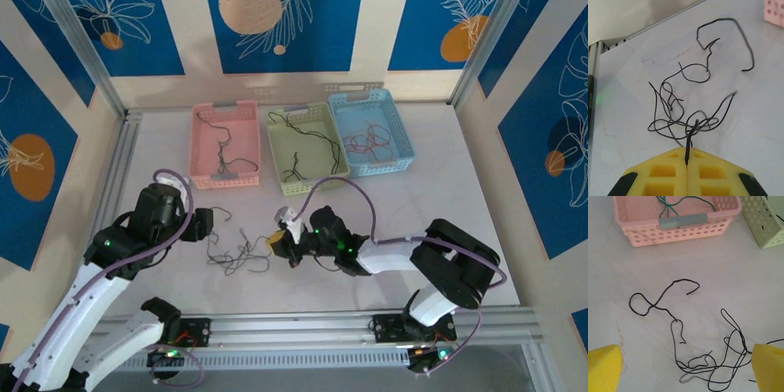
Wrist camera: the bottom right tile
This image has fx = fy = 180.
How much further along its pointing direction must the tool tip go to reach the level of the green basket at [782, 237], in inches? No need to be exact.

11 in

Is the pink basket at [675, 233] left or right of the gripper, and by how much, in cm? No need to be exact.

Left by 2 cm

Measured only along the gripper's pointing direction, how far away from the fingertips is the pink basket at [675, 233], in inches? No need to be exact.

10 in

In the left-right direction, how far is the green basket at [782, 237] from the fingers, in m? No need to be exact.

Right by 0.19 m

